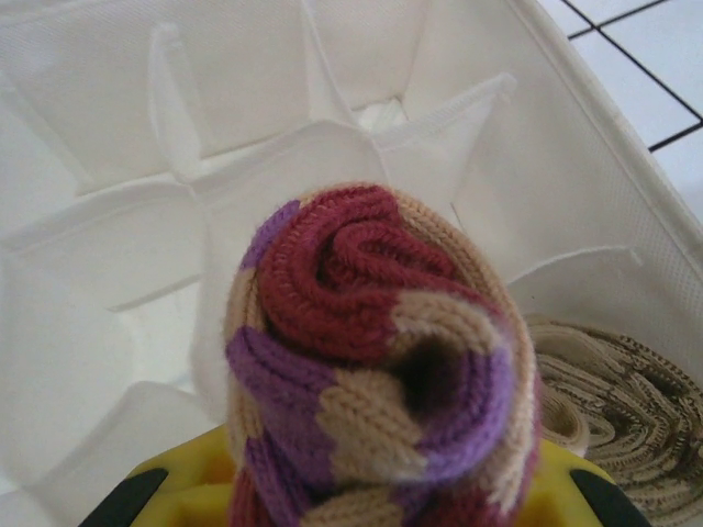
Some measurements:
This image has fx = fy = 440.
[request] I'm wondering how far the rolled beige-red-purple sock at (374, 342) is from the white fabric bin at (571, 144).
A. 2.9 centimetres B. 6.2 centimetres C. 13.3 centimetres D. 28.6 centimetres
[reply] C. 13.3 centimetres
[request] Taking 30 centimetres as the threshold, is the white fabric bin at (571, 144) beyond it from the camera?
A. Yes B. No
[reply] B. No
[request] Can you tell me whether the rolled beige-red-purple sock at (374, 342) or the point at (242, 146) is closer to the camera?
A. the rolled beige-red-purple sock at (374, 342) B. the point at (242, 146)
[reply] A. the rolled beige-red-purple sock at (374, 342)
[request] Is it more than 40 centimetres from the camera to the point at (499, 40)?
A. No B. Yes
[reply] A. No
